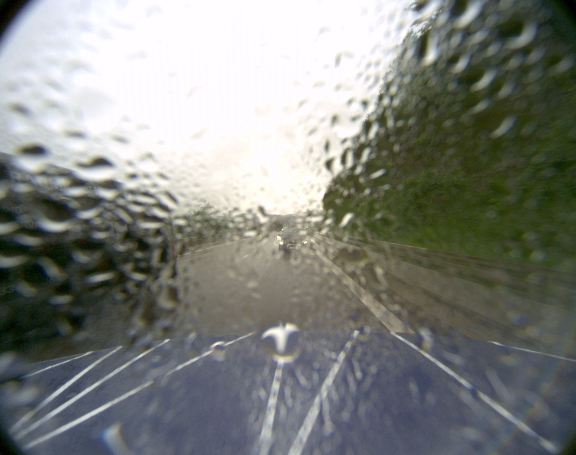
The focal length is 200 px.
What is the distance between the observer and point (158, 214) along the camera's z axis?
17.4ft

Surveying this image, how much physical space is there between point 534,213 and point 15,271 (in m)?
10.5

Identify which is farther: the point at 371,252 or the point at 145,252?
the point at 371,252

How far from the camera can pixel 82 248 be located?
3.26 metres

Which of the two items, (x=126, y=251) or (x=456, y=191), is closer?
(x=126, y=251)

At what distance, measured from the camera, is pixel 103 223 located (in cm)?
367

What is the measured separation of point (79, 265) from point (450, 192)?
1264cm

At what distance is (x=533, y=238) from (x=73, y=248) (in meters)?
9.55

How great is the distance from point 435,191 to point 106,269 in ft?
48.4

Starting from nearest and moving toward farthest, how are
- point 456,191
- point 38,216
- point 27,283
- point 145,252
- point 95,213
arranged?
point 27,283 < point 38,216 < point 95,213 < point 145,252 < point 456,191

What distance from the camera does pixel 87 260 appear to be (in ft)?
10.8

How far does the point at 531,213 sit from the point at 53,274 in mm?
10366

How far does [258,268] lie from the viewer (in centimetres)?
806

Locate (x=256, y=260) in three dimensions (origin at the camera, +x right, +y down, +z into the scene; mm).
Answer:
(-1600, 1524, 9889)

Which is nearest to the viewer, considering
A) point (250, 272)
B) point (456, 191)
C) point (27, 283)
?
point (27, 283)

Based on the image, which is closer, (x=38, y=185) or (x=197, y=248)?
(x=38, y=185)

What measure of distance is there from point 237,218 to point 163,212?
182 feet

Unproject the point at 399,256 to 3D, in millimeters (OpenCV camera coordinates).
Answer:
(2995, 708, 5474)

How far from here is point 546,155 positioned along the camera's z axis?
18.1 feet

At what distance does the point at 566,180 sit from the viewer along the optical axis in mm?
5358

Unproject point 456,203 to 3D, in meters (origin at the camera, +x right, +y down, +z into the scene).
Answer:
(7.81, -1.24, 9.43)

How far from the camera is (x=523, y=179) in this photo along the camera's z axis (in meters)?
6.28

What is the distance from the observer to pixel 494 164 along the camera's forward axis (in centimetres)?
815
